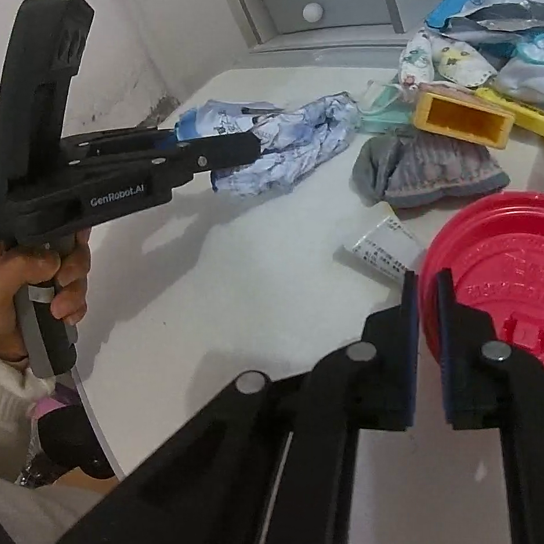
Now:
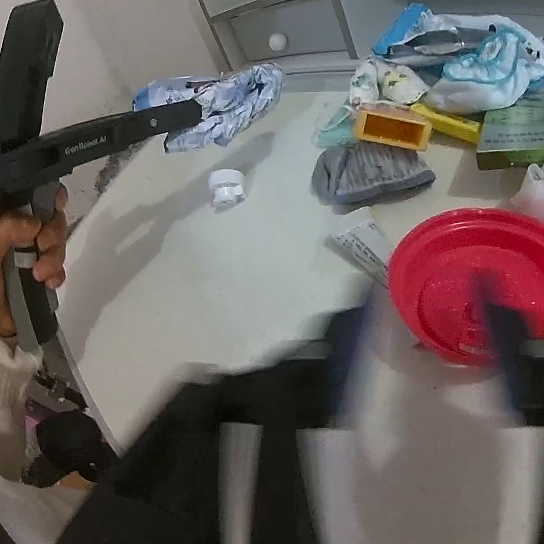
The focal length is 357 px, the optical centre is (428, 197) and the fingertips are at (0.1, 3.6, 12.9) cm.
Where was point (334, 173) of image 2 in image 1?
[383, 168]
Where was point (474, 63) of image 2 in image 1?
out of view
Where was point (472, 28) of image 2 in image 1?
out of view
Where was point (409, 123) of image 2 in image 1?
[485, 113]
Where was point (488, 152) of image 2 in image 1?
out of view
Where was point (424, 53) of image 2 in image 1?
[488, 28]
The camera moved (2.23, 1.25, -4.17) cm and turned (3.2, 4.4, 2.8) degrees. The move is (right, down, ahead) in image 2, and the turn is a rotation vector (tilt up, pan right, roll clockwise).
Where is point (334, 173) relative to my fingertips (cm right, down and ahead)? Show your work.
Match in image 1: (383, 168)
Lens distortion: too large to triangulate
Depth by eye ~ 21.9 cm
Right of the camera ~ -6.0 cm
Down from the camera ~ -1.6 cm
Offset = (right, down, depth) - fingertips = (-6.0, -1.6, 21.9) - (0.1, 3.6, 12.9) = (-6.1, -5.2, 9.0) cm
Would the fingertips close on that exact spot? no
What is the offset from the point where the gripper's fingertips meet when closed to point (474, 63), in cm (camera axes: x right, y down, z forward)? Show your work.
Match in image 1: out of view, so can't triangulate
Depth by eye ~ 23.9 cm
Right of the camera ~ 3.2 cm
Down from the camera ~ -9.5 cm
Offset = (right, down, depth) - fingertips = (3.2, -9.5, 23.9) - (0.1, 3.6, 12.9) = (3.1, -13.1, 11.0) cm
Would the fingertips close on that exact spot? no
